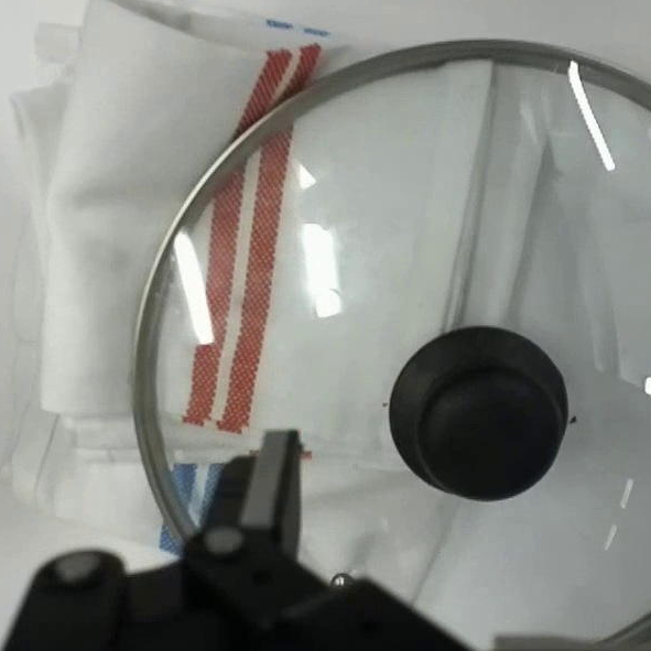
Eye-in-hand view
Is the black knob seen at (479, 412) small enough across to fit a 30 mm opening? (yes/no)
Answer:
no
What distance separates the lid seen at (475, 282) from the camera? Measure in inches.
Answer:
About 11.7 in.
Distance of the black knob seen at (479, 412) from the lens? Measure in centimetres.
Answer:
Estimated at 25.8 cm.
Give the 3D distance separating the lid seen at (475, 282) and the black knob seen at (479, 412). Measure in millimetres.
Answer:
Somewhere around 61 mm.
